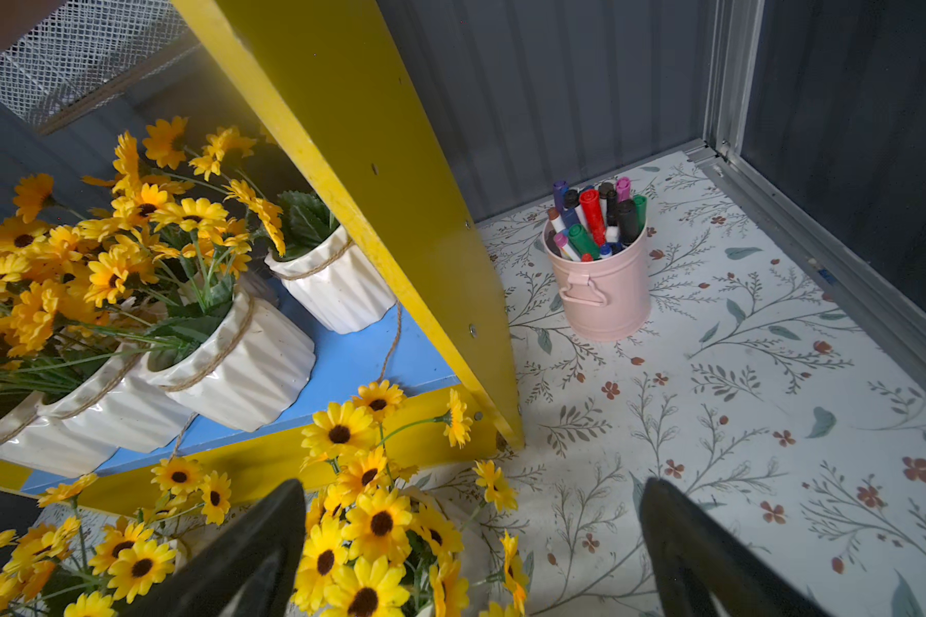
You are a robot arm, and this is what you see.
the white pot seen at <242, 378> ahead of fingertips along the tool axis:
13.9 centimeters.
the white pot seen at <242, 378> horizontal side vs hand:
Left.
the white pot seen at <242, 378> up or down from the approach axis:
Down.
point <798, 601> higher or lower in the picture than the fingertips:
Lower.
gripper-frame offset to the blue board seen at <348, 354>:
11.7 centimeters left, 8.3 centimeters down, 18.7 centimeters forward.
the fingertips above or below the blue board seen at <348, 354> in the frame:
Below.
